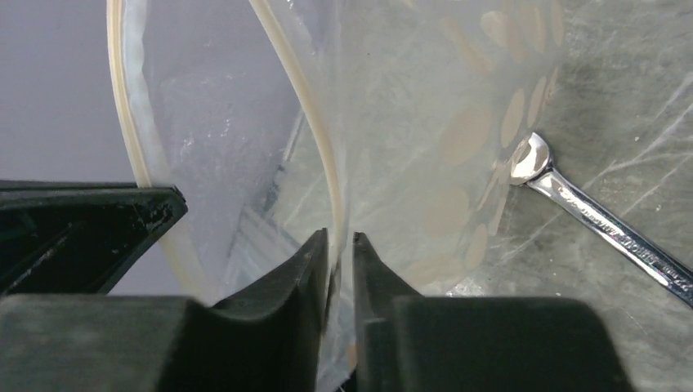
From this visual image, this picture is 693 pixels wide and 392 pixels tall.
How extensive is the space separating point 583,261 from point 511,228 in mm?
57

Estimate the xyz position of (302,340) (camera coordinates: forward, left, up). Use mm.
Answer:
(81, 11, -33)

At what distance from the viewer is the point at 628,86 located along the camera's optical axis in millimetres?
253

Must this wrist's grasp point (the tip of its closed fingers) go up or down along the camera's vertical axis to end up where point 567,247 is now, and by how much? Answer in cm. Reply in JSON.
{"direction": "down", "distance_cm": 2.2}

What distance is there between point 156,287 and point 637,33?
610 millimetres

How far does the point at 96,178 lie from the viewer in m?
0.404

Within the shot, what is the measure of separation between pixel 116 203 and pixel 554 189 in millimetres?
286

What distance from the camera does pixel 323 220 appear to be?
1.467 ft

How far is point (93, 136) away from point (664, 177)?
20.46 inches

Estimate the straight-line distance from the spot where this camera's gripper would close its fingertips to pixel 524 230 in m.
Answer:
0.204

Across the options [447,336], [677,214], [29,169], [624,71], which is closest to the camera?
[447,336]

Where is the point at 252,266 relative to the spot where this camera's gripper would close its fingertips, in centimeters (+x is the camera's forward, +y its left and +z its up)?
(38.8, 14.6, -9.1)

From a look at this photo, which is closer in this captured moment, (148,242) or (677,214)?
(148,242)

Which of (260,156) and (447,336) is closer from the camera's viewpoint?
(447,336)

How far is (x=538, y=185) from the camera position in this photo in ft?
0.934

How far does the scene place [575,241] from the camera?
0.874 feet

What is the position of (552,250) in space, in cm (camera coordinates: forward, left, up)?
(27.6, -15.7, -4.4)

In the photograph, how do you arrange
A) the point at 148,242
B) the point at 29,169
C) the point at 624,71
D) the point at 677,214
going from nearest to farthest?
the point at 148,242
the point at 677,214
the point at 624,71
the point at 29,169

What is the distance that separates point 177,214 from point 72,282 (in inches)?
1.68

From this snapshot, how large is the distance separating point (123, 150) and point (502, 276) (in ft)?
1.406

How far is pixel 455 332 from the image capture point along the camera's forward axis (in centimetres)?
3.1

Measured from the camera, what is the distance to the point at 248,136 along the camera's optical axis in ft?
1.758

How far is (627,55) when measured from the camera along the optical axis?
10.03 inches

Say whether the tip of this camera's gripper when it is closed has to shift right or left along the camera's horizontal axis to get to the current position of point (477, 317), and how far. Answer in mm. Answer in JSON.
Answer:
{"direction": "right", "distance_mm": 17}

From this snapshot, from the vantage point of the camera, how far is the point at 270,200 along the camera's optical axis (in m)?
0.526

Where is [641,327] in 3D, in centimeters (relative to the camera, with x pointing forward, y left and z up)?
(23.7, -19.6, -9.0)

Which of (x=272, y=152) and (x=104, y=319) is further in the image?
(x=272, y=152)
